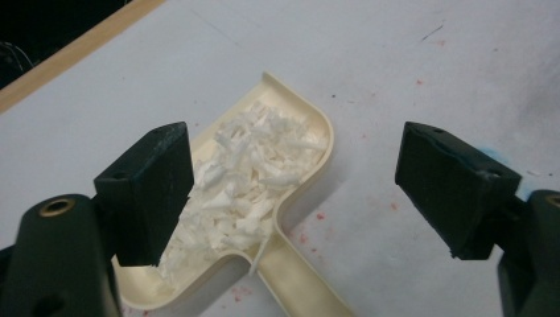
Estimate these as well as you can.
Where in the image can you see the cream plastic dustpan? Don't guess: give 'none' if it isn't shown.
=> (300,122)
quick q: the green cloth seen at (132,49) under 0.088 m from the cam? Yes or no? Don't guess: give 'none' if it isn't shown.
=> none
